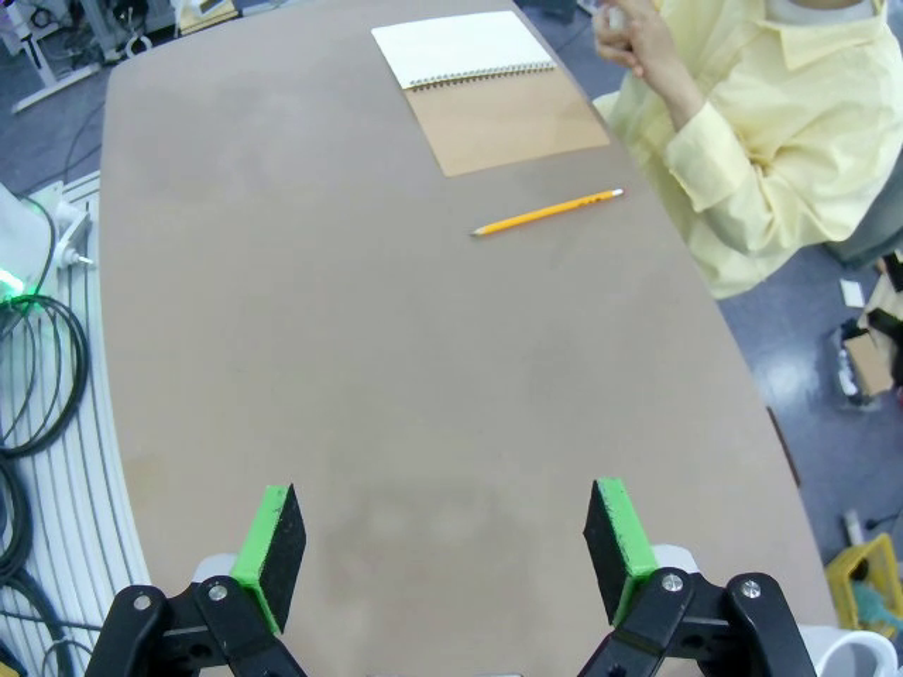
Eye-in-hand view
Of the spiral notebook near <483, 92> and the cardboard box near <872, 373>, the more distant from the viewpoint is the cardboard box.
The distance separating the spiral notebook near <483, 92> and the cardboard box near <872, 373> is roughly 172.4 cm.
